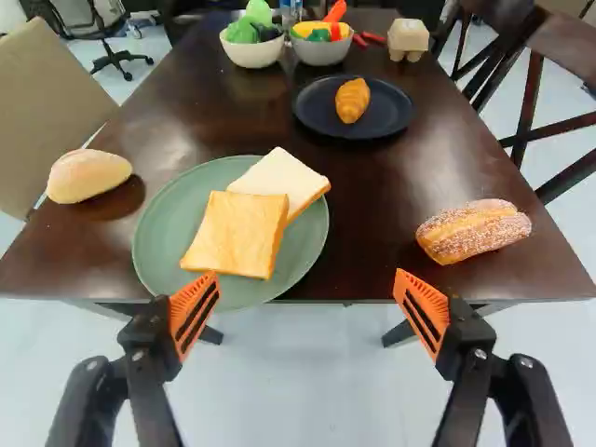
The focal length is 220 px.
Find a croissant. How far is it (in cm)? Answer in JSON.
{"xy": [352, 100], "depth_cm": 41.8}
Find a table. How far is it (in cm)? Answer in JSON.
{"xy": [372, 190], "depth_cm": 34.2}
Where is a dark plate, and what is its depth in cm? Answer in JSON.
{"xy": [395, 117], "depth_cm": 44.5}
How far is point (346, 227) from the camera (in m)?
0.30
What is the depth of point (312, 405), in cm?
73.4
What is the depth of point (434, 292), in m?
0.14
